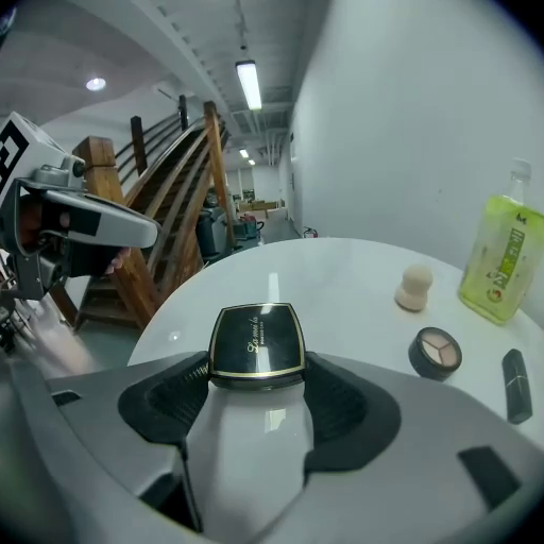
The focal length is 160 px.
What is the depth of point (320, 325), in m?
0.16
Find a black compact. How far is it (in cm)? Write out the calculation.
Position in the image: (256, 343)
Endpoints: (209, 347), (303, 342)
Span in the image = √((303 − 209)² + (347 − 342)²) = 94 px
Physical span ≈ 6.2 cm
Distance = focal length × physical span / span in the image = 160 × 6.2 / 94 = 10.6 cm
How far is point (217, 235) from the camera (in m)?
2.09
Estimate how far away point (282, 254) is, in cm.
33.6
